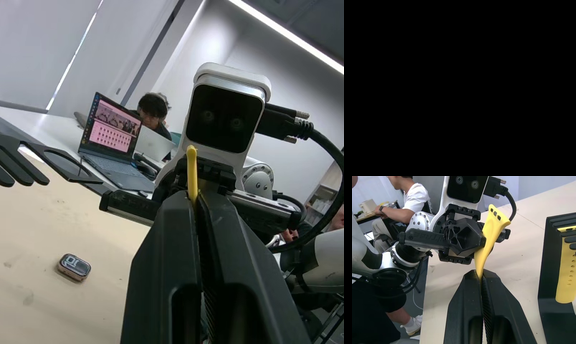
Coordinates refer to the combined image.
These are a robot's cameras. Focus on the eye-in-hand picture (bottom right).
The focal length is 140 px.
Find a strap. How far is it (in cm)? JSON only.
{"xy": [488, 235], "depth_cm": 8.6}
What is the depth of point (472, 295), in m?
0.067
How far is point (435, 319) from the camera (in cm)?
28.9
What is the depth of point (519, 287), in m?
0.292
